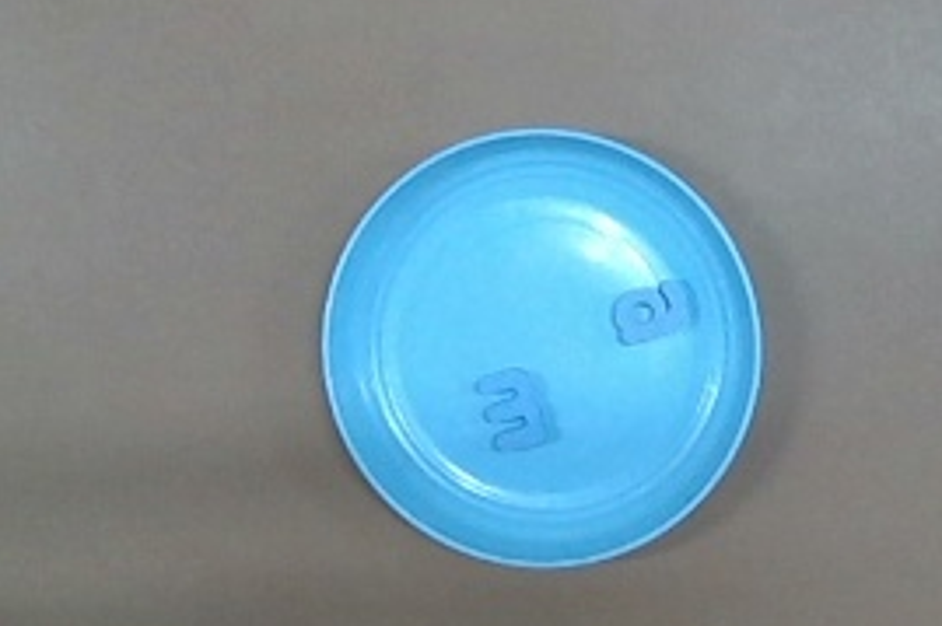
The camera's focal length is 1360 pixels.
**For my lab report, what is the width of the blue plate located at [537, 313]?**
about 19.7 cm

